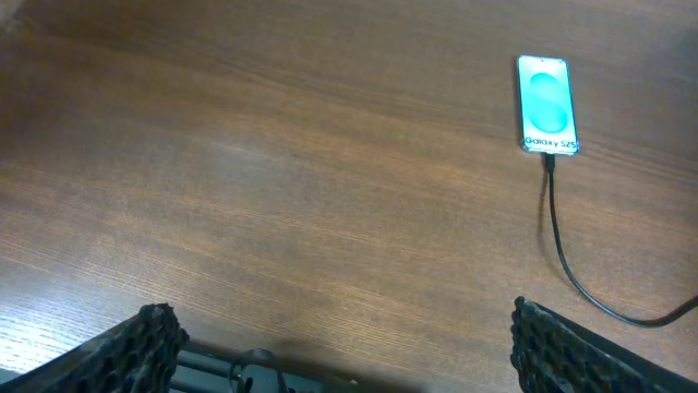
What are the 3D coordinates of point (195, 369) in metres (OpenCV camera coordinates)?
(-0.148, 0.166, 0.338)

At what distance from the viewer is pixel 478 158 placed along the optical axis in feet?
1.448

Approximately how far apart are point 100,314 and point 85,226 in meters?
0.100

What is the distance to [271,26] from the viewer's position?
497mm

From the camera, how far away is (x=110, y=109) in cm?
44.0

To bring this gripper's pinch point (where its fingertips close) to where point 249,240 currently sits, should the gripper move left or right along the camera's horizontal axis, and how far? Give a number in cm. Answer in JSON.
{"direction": "left", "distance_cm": 11.1}

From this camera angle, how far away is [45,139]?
16.63 inches

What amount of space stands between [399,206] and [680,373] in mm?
340

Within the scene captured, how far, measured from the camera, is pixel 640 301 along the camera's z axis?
0.392 metres

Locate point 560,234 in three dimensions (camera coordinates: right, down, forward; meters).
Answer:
(0.247, 0.044, 0.414)

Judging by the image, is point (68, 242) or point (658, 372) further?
point (68, 242)

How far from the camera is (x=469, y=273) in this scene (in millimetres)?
394

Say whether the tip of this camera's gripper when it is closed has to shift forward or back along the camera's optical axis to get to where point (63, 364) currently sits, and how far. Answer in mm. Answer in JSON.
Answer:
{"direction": "back", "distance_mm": 34}

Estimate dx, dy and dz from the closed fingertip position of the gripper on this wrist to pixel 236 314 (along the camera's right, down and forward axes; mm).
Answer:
(-118, 89, 273)

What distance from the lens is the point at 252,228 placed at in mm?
398

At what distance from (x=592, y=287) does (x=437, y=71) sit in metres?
0.326

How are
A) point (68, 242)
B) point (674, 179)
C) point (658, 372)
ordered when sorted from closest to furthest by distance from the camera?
point (658, 372) → point (68, 242) → point (674, 179)

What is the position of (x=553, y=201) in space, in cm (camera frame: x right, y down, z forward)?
(24.6, 0.5, 42.7)

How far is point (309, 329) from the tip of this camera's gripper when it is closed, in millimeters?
294

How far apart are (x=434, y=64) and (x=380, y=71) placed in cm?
7.7

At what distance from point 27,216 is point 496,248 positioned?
0.529 metres

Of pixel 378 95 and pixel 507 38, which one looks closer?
pixel 378 95

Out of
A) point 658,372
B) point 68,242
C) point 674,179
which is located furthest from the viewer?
point 674,179

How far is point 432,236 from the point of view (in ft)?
1.330

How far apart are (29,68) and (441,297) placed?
587mm

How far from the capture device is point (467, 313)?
37.9 cm

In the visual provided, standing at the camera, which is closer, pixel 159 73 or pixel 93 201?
pixel 93 201
